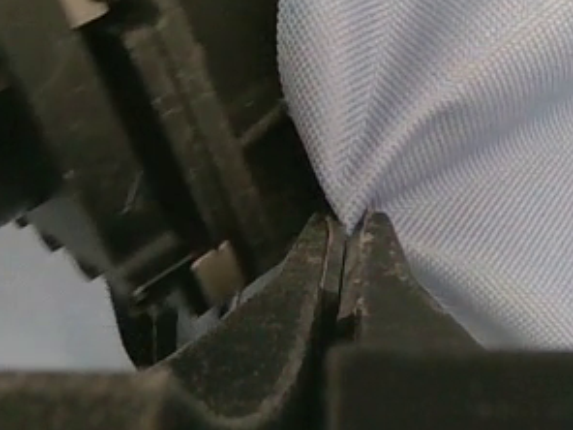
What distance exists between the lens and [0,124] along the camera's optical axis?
132mm

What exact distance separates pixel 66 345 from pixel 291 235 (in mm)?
145

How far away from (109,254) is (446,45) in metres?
0.071

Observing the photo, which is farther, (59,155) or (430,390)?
(59,155)

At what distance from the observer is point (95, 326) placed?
10.80 inches

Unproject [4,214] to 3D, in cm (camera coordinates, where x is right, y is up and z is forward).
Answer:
(-4.5, 0.1, 14.5)

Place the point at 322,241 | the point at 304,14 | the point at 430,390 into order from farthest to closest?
the point at 304,14, the point at 322,241, the point at 430,390

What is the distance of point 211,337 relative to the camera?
0.092 metres

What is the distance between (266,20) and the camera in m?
0.151

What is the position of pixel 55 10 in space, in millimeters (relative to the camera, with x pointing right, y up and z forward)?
(-33, 30, 123)

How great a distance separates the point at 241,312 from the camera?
0.327 feet

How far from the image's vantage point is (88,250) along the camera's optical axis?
0.472ft

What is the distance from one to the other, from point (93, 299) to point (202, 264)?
140mm

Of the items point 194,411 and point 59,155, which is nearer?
point 194,411

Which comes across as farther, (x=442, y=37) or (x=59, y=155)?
(x=442, y=37)

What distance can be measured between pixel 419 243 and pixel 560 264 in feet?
0.105

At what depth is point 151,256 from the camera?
14.2 centimetres

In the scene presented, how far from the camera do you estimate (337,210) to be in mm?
154

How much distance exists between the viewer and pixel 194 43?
131mm

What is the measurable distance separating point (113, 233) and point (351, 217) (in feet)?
0.136

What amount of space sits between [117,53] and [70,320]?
0.520 ft

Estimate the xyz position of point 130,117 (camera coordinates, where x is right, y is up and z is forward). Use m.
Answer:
(-0.025, 0.016, 0.139)

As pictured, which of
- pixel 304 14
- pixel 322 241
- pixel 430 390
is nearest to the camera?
pixel 430 390
